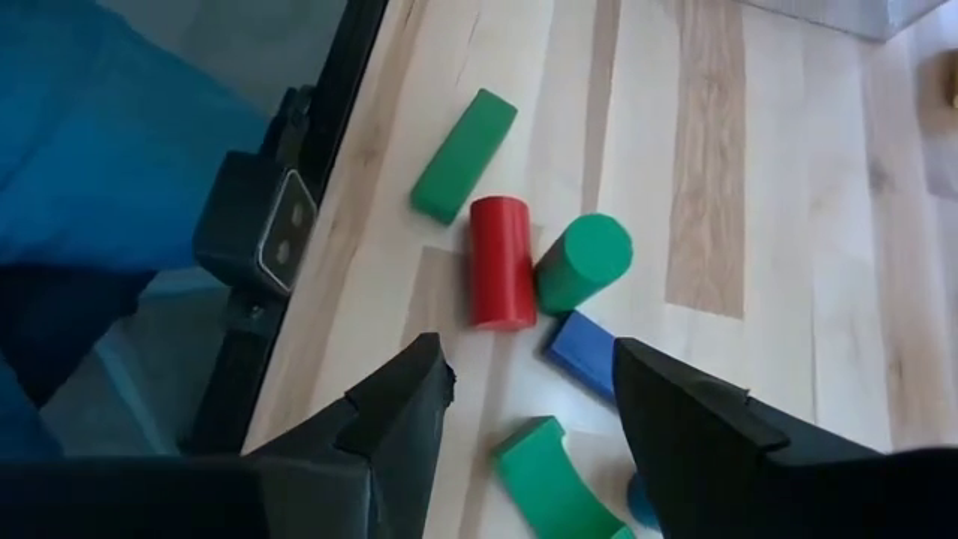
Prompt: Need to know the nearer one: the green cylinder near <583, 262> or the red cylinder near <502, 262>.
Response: green cylinder

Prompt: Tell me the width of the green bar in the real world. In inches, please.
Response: 1.0

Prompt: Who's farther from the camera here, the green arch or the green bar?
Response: green bar

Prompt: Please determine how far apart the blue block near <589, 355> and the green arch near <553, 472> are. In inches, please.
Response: 2.1

